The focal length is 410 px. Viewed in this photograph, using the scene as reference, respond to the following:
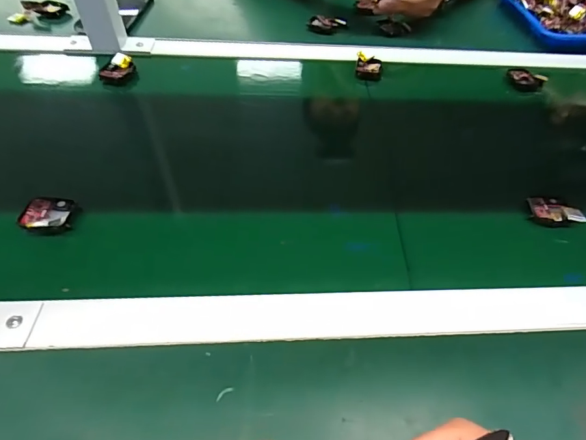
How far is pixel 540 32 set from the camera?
0.65 meters

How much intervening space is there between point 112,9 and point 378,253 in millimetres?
487

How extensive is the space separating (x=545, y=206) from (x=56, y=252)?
1.588 ft

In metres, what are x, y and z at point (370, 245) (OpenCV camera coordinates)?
(0.084, 0.028, 0.432)

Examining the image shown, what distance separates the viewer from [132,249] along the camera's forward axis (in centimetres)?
43.4

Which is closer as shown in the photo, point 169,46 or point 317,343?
point 317,343

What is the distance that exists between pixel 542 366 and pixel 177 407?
10.72 inches

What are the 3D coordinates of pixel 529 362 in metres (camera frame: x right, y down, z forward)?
(0.182, 0.110, 0.297)

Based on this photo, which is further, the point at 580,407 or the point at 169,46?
the point at 169,46

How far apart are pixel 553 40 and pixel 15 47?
0.79 metres

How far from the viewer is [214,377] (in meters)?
0.30

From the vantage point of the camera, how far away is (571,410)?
0.28 m

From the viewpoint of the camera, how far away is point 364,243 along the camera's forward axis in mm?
442

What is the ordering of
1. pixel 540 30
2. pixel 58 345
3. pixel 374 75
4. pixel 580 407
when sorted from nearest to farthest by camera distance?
pixel 580 407, pixel 58 345, pixel 374 75, pixel 540 30

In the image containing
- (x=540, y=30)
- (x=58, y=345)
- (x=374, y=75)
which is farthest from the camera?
(x=540, y=30)

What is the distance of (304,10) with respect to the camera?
0.78 meters

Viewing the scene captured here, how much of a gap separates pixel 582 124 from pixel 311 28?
872 mm

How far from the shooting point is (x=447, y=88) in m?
0.70

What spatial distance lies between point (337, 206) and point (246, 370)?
879 mm

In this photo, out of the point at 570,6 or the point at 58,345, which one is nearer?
the point at 58,345

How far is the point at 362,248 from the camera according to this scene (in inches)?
16.89

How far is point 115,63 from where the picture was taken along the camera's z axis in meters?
0.56

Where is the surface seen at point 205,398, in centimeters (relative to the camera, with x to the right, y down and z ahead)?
(-6.1, 12.7, 29.7)
